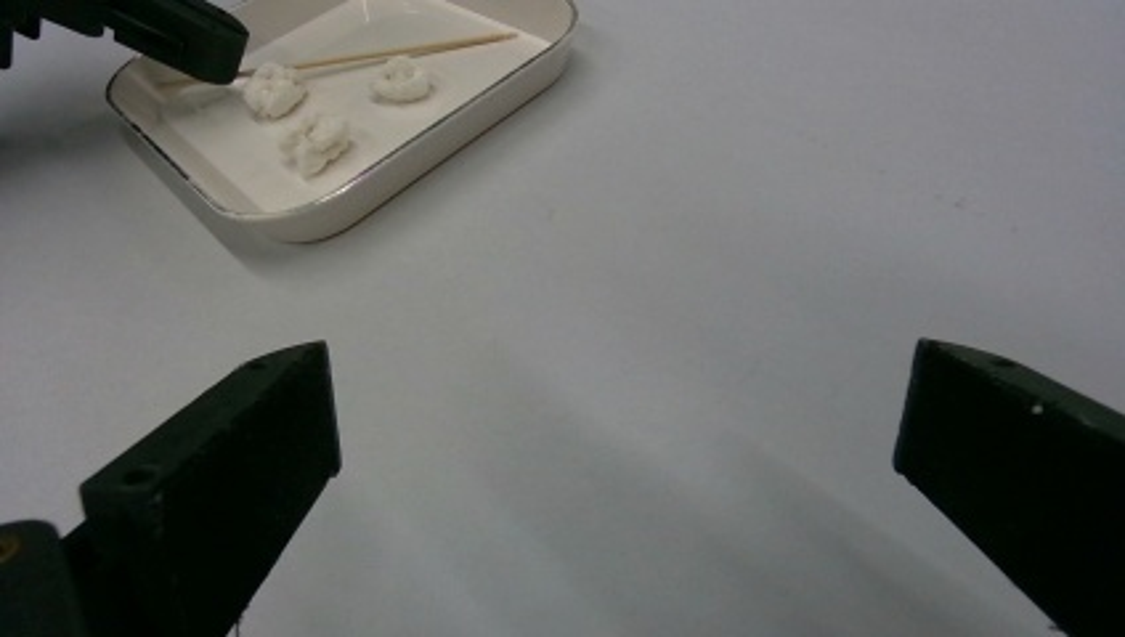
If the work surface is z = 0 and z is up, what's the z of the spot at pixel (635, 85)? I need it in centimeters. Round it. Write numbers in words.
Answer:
zero centimetres
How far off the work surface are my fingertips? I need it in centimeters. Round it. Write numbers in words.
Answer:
three centimetres
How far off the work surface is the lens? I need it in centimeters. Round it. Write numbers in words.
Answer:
twelve centimetres
